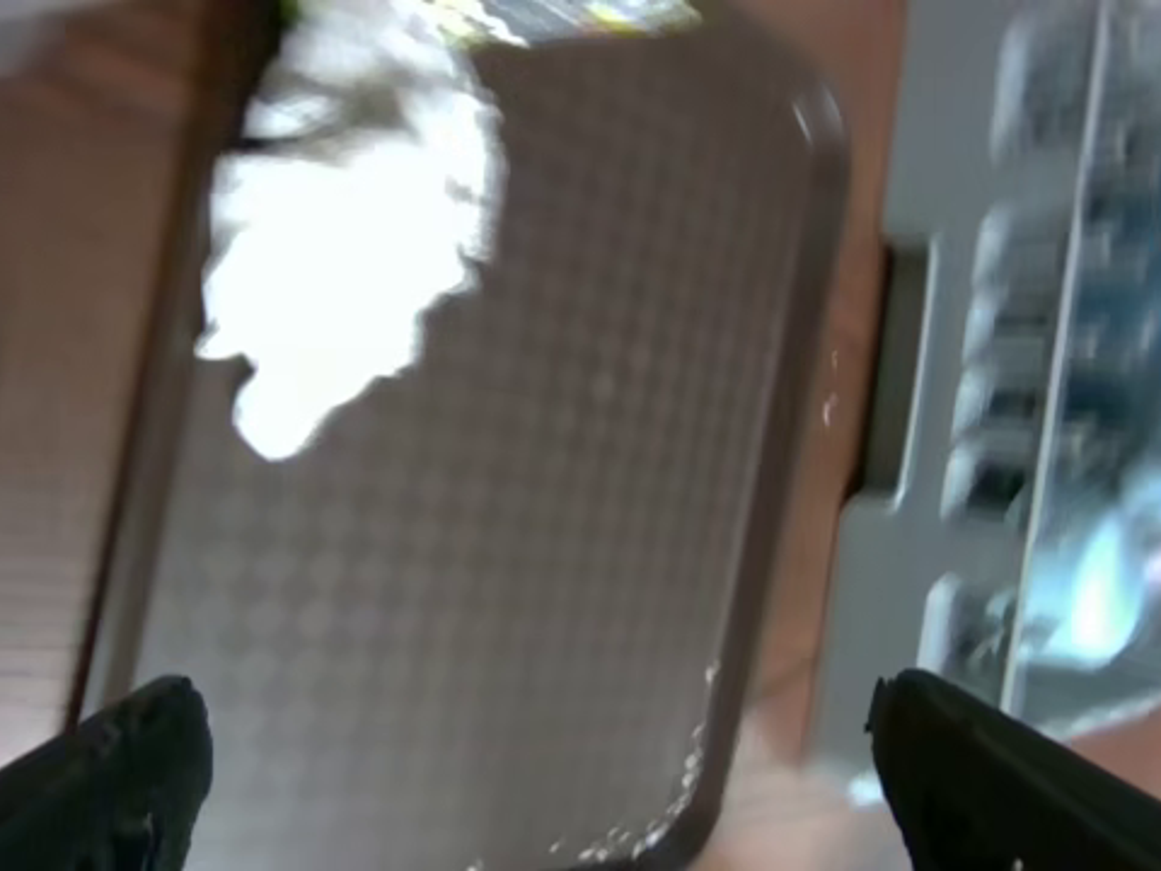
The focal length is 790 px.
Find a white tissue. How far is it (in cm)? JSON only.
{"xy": [354, 209], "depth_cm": 27.1}
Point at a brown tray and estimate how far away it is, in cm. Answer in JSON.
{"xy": [451, 601], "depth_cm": 30.8}
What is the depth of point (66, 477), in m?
0.23
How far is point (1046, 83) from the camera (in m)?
0.37
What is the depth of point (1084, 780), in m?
0.07
